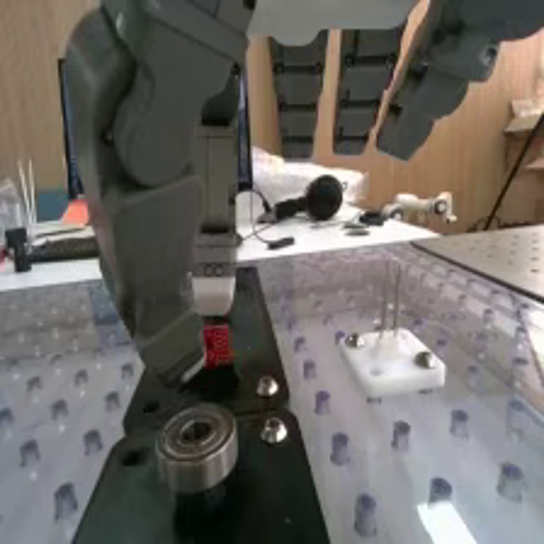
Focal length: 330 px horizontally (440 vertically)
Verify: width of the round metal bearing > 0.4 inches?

Yep.

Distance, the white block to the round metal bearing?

~3.9 inches

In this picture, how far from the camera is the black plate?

3.9 inches, roughly.

